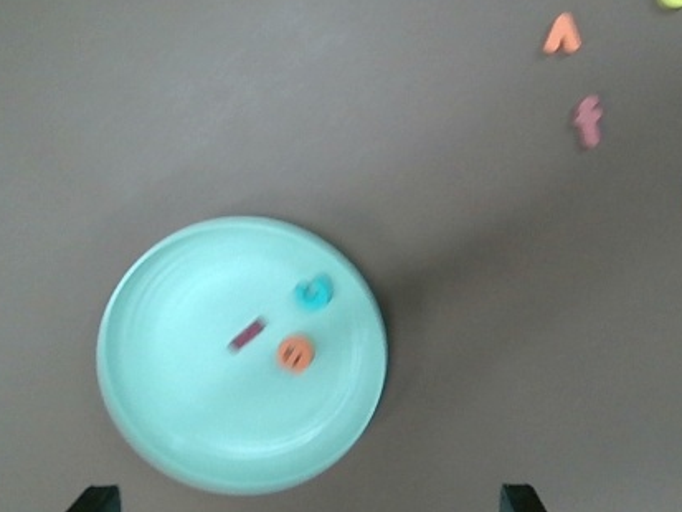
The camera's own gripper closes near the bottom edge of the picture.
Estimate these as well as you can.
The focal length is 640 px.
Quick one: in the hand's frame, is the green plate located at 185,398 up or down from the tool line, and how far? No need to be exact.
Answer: It's 7 centimeters down.
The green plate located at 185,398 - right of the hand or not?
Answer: Nope
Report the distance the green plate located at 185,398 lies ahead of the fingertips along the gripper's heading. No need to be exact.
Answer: I'd say 29 centimeters.
